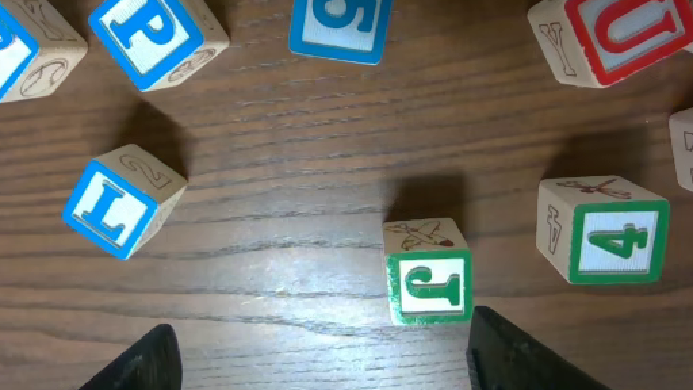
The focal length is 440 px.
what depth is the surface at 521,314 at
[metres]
Roughly 0.200 m.
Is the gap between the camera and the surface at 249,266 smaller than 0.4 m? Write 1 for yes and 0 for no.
1
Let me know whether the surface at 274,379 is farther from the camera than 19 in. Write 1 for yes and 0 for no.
0
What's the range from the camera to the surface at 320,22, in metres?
0.136 m.
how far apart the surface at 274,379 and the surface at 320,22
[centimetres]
roughly 16.7 cm
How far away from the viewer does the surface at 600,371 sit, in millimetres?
Somewhere near 207 mm.
